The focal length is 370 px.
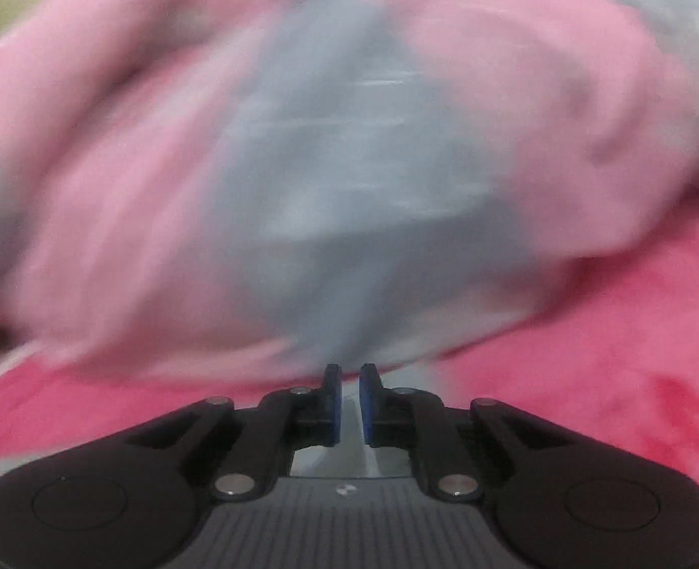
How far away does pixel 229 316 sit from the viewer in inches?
7.72

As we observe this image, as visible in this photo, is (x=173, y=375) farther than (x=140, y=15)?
No

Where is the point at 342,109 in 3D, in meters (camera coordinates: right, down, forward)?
(-0.003, -0.086, 0.173)

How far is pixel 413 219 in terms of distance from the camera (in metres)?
0.17

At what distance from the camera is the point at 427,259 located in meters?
0.18

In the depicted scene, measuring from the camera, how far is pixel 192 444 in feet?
0.22

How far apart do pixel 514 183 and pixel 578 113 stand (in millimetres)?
66

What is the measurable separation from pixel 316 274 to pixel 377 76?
0.10 meters

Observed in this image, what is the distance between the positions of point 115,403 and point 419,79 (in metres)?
0.27

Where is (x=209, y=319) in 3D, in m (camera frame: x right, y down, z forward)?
(-0.077, 0.019, 0.198)

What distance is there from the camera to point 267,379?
205 mm

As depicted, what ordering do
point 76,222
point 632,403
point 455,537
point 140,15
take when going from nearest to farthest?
point 455,537 < point 632,403 < point 76,222 < point 140,15

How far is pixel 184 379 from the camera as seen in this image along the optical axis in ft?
0.71

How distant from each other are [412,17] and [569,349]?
0.20 meters

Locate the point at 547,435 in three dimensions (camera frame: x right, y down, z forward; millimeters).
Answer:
(43, 32, 69)

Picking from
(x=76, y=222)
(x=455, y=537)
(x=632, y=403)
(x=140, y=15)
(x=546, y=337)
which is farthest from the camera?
(x=140, y=15)

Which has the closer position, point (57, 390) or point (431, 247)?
point (431, 247)

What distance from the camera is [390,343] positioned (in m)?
0.20

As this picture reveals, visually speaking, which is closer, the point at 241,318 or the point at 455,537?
the point at 455,537

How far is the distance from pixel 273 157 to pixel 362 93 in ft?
0.18

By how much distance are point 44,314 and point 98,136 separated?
0.16m

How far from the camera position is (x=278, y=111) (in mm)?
186

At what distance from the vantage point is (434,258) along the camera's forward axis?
0.18 m
